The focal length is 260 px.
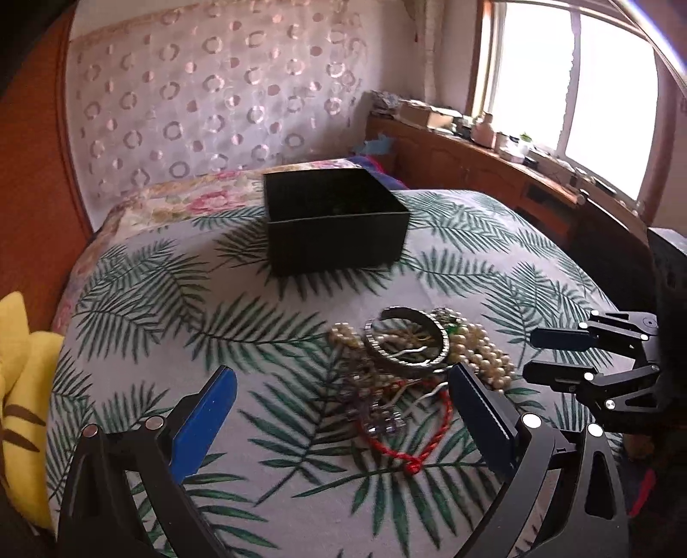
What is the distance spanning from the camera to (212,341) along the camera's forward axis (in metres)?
0.178

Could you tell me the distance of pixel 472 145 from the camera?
1.301 metres

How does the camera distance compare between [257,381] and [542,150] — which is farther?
[542,150]

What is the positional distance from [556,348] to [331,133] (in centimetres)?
222.3

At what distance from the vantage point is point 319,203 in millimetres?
312

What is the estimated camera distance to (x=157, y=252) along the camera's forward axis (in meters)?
0.254

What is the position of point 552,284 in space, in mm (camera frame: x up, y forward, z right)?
(10, 262, 270)

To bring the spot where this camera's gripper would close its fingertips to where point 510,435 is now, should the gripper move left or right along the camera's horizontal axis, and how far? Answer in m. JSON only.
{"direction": "right", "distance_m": 0.051}

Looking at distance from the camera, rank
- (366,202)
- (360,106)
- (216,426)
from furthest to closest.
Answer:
(360,106) → (366,202) → (216,426)

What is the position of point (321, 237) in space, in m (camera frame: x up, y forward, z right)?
(0.045, 0.214, -0.018)

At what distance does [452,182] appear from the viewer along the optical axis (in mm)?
1455

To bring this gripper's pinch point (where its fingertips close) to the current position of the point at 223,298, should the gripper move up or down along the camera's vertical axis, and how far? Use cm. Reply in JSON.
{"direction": "up", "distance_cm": 2.9}

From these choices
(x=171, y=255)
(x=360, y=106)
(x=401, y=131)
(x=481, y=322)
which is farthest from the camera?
(x=360, y=106)

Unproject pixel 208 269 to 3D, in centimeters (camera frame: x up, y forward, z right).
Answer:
(2.2, 23.6, -13.3)

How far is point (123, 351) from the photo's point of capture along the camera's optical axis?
0.516 feet

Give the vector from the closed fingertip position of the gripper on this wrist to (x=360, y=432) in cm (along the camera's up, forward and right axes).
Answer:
(-4.8, 1.0, 1.0)

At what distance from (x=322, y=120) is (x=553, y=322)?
2.158m

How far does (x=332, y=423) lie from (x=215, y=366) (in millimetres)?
89

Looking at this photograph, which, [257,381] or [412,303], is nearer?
[257,381]

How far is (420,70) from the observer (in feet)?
4.997

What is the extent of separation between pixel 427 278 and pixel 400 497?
19.2cm

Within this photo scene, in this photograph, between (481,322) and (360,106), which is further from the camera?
(360,106)

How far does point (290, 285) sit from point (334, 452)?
0.143 meters

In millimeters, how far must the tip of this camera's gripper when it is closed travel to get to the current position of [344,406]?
42

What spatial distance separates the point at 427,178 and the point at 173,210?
5.037 ft

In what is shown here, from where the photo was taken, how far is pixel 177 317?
0.624 feet

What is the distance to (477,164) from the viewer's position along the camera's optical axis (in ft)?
4.074
